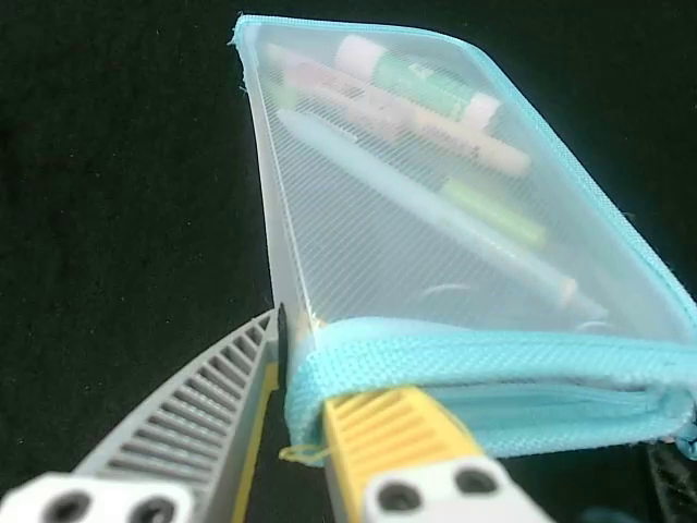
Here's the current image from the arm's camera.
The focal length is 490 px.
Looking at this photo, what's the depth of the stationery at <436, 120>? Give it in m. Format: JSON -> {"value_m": 0.259}
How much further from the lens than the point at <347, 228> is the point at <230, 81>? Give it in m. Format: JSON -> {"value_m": 0.059}
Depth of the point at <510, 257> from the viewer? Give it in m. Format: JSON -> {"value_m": 0.210}
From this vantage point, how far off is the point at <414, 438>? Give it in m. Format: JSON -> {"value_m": 0.089}
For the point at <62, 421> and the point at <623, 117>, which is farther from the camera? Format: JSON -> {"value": "point at <623, 117>"}
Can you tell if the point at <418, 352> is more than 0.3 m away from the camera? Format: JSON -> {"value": false}
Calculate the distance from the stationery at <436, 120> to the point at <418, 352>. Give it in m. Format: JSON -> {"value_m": 0.177}
